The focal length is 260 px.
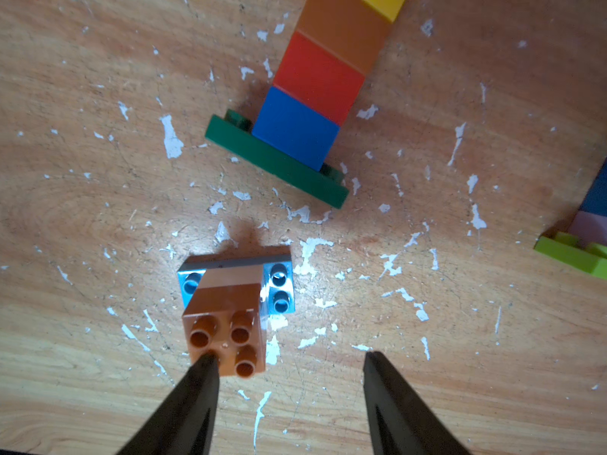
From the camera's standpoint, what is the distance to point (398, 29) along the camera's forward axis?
0.124 meters

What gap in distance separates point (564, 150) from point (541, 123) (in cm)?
2.2

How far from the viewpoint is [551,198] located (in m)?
0.160

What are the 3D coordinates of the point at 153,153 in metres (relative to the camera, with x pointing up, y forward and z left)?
(0.036, 0.129, 0.078)

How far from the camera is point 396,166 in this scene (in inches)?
5.67

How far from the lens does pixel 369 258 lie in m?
0.159

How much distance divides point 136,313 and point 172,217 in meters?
0.064

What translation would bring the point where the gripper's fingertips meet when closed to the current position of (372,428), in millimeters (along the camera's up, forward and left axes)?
(-17, -4, -28)

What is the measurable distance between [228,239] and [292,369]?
0.321ft

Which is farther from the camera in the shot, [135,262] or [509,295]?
[509,295]

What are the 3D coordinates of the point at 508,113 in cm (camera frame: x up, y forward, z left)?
(5.8, 14.2, -11.0)

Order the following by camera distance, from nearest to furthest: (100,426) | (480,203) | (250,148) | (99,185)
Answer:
(250,148) → (99,185) → (480,203) → (100,426)

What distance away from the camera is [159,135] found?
12.6 centimetres

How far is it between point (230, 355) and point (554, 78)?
20.8 cm

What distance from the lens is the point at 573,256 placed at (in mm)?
148

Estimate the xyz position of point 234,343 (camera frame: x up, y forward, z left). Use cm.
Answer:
(-4.4, 10.5, 2.9)

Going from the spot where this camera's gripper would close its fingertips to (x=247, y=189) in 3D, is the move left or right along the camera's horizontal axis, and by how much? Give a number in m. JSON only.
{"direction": "left", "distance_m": 0.027}

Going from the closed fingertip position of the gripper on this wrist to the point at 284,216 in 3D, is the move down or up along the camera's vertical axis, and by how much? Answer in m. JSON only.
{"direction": "up", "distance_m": 0.055}

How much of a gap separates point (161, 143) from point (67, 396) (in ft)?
0.573

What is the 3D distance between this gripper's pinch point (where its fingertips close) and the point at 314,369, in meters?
0.095

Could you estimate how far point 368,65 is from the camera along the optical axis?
0.099 meters

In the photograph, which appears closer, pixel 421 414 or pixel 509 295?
pixel 421 414

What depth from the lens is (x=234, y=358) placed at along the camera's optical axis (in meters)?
0.110

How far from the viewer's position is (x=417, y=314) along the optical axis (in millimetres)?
175

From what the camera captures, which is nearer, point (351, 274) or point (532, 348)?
point (351, 274)

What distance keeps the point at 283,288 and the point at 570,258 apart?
16.1 cm

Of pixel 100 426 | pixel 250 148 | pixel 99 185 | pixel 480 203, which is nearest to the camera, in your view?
pixel 250 148
